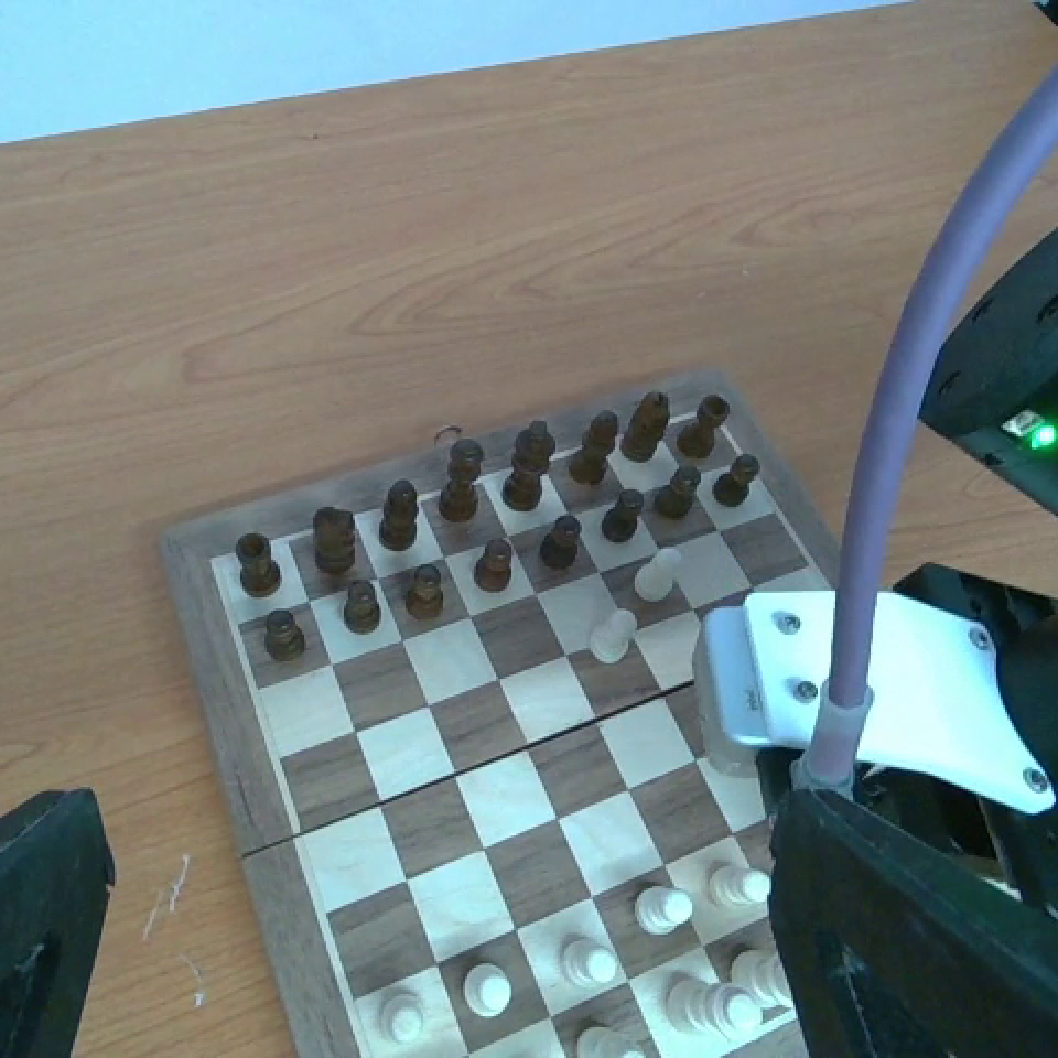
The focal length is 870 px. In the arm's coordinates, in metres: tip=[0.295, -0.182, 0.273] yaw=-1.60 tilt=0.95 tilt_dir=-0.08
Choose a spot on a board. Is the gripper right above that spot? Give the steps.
Board: pixel (457, 792)
Going straight down, the gripper lands at: (385, 961)
Offset right in the image ≈ 0.025 m
Offset up in the image ≈ 0.059 m
Image right, in the arm's axes = (cos(yaw), sin(yaw)) = (cos(-1.60), sin(-1.60)) = (-0.029, -1.000)
Image up, in the arm's axes = (-sin(yaw), cos(yaw)) = (1.000, -0.029)
Move = offset right * image right + offset up * image up = 0.025 * (-0.029, -1.000) + 0.059 * (1.000, -0.029) = (0.058, -0.027) m
New position = tip + move = (0.295, -0.182) + (0.058, -0.027) = (0.353, -0.209) m
Length of the move = sqrt(0.058^2 + (-0.027)^2) = 0.064 m
Lined up (within 0.02 m)? 0.064 >= 0.02, so no
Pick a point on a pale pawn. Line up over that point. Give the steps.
Pale pawn: pixel (609, 640)
Going straight down, the gripper lands at: (385, 961)
Offset right in the image ≈ 0.086 m
Offset up in the image ≈ 0.117 m
Image right, in the arm's axes = (cos(yaw), sin(yaw)) = (cos(-1.60), sin(-1.60)) = (-0.029, -1.000)
Image up, in the arm's axes = (-sin(yaw), cos(yaw)) = (1.000, -0.029)
Move = offset right * image right + offset up * image up = 0.086 * (-0.029, -1.000) + 0.117 * (1.000, -0.029) = (0.115, -0.089) m
New position = tip + move = (0.295, -0.182) + (0.115, -0.089) = (0.410, -0.271) m
Length of the move = sqrt(0.115^2 + (-0.089)^2) = 0.145 m
Lined up before moving (within 0.02 m)? 0.145 >= 0.02, so no
